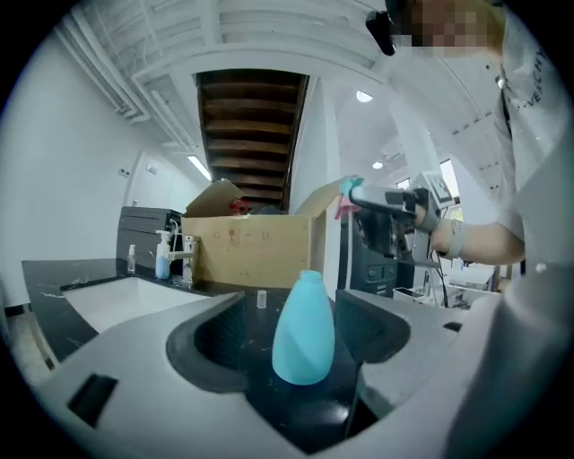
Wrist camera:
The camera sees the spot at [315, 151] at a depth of 104.5 centimetres.
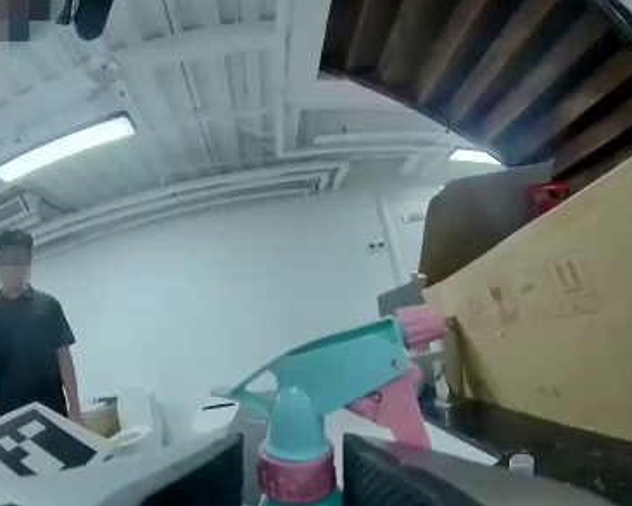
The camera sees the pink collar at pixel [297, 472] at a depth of 7.7 centimetres.
